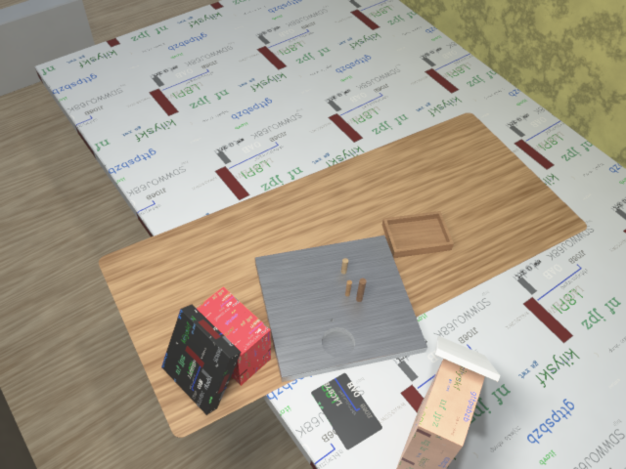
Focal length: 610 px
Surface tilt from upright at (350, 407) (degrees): 90
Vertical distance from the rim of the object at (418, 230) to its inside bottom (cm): 1.2
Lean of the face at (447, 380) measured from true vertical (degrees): 90
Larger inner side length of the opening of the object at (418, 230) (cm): 8.3
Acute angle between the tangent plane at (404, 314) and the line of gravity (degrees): 90
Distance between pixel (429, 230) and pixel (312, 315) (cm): 24.1
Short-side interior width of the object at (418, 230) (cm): 5.5
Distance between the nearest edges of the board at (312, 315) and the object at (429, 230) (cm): 0.4
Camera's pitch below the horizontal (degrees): 53
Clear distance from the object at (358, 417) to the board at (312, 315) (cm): 0.5
